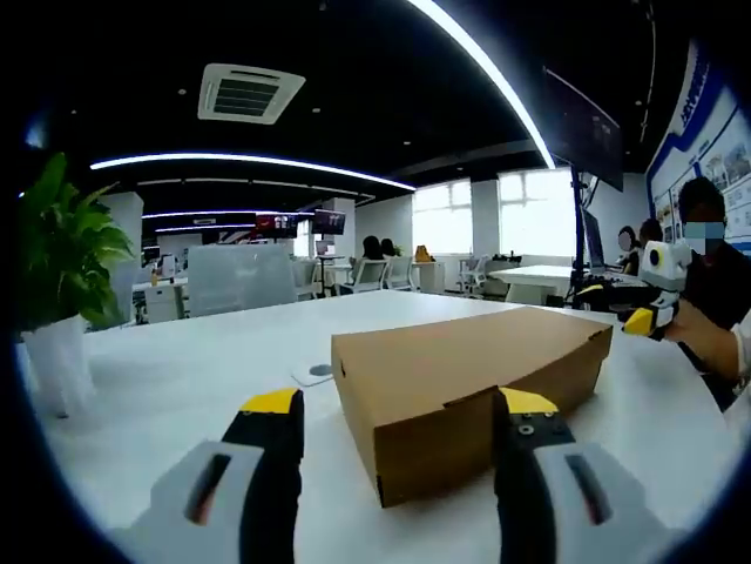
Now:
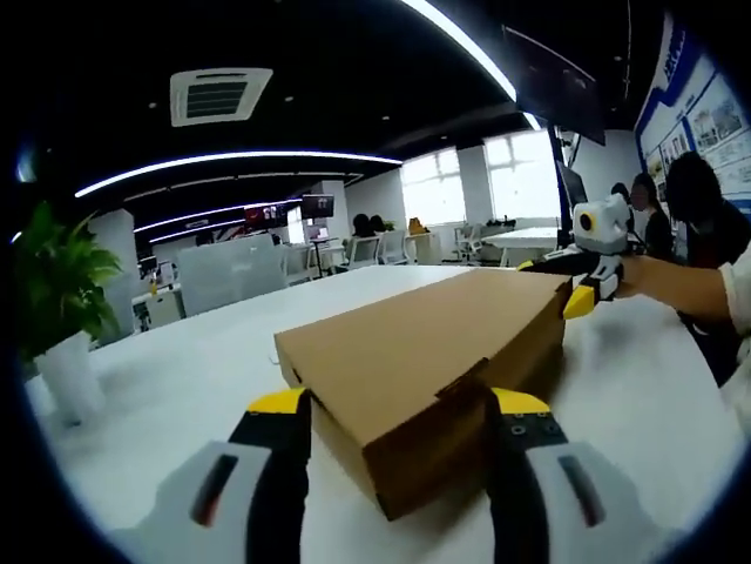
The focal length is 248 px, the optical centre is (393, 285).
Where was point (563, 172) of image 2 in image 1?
[583, 213]
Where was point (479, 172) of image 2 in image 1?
[490, 206]
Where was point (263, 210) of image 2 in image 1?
[274, 219]
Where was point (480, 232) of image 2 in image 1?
[485, 265]
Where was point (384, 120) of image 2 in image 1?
[405, 145]
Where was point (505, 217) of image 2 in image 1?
[511, 253]
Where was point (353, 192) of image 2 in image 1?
[363, 213]
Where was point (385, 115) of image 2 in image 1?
[407, 140]
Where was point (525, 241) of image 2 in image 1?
[531, 278]
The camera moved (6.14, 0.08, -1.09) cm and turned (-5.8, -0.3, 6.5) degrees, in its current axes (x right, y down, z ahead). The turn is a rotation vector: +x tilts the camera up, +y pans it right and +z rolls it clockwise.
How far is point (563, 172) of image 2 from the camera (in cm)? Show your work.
In image 1: (583, 213)
Lens distortion: too large to triangulate
Depth by eye: about 64.2 cm
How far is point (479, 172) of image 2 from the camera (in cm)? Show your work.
In image 1: (490, 206)
Lens distortion: too large to triangulate
Depth by eye: about 440.4 cm
